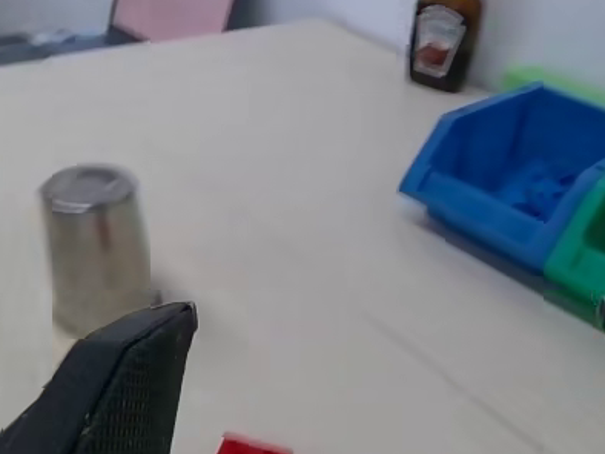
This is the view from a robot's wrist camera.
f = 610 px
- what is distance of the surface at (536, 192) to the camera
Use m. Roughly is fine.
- approximately 0.49 m
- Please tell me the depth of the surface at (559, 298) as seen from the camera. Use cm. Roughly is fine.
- approximately 41 cm
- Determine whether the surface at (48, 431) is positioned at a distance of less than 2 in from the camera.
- nope
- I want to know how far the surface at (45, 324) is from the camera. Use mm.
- approximately 348 mm
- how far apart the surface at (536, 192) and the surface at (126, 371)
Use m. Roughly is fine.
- approximately 0.47 m
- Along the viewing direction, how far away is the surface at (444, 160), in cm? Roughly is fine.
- approximately 47 cm
